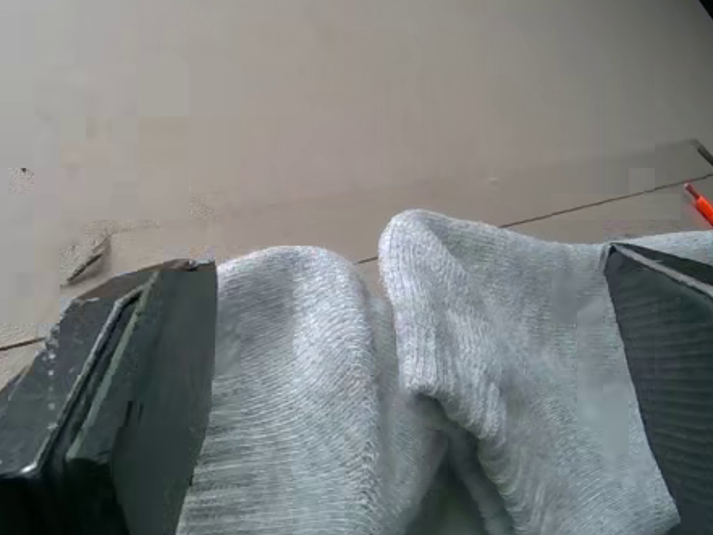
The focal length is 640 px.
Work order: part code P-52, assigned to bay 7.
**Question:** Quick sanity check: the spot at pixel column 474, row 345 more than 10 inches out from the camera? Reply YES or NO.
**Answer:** NO

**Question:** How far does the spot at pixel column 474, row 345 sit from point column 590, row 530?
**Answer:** Roughly 1.9 inches

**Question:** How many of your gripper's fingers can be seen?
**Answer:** Two

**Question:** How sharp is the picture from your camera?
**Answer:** It is somewhat soft, with blocky compression marks on the plain surface.

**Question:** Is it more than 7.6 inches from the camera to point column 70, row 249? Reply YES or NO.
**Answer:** NO

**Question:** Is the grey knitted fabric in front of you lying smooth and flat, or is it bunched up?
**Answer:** It is bunched up into raised folds.

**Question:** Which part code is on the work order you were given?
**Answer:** P-52

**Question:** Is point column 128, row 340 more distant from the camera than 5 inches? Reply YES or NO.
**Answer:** NO

